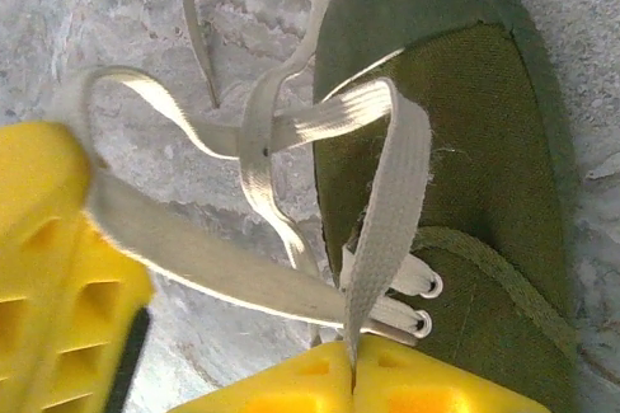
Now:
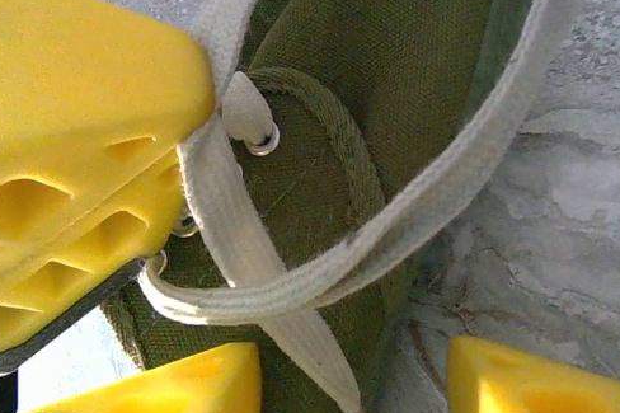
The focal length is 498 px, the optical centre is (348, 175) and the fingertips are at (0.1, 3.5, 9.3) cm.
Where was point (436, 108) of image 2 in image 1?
[541, 213]
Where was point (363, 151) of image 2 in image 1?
[507, 265]
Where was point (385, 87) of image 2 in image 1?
[497, 211]
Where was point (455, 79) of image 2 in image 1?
[544, 185]
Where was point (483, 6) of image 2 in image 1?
[538, 127]
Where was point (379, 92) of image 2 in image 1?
[495, 216]
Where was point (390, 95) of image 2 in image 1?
[505, 217]
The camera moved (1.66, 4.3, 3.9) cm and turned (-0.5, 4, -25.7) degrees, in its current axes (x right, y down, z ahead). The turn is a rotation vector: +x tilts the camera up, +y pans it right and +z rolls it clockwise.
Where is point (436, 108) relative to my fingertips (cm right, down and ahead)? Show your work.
In image 1: (541, 213)
Lens distortion: small
With the camera's turn undone = (541, 213) rotated by (0.5, -4, 25.7) degrees = (469, 278)
Parallax in y = 278 - 108 = 170 px
Pixels from centre = 278 - 175 = 103 px
Depth = (focal length * move down - pixels from centre * move ahead) / parallax = (498 * 4.3 - 103 * 3.9) / 170 = (2141.4 - 401.7) / 170 = 1739.7 / 170 = 10.2 cm
Right of the camera = (x - centre x) * depth / focal length = (436 - 348) * 10.2 / 498 = 1.8 cm
Down from the camera = (y - centre y) * depth / focal length = (108 - 175) * 10.2 / 498 = -1.4 cm
From the fingertips = (right, down, depth) - fingertips = (1.8, -1.4, 10.2) - (0.1, 3.5, 9.3) = (1.7, -4.9, 0.9) cm
Would the fingertips close on that exact spot? no
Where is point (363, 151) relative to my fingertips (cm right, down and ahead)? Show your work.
In image 1: (507, 265)
Lens distortion: small
With the camera's turn undone = (507, 265) rotated by (0.5, -4, 25.7) degrees = (418, 311)
Parallax in y = 311 - 151 = 160 px
Pixels from centre = 311 - 175 = 136 px
Depth = (focal length * move down - pixels from centre * move ahead) / parallax = (498 * 4.3 - 136 * 3.9) / 160 = (2141.4 - 530.4) / 160 = 1611 / 160 = 10.1 cm
Right of the camera = (x - centre x) * depth / focal length = (363 - 348) * 10.1 / 498 = 0.3 cm
Down from the camera = (y - centre y) * depth / focal length = (151 - 175) * 10.1 / 498 = -0.5 cm
From the fingertips = (right, down, depth) - fingertips = (0.3, -0.5, 10.1) - (0.1, 3.5, 9.3) = (0.2, -4.0, 0.8) cm
Would the fingertips close on that exact spot? no
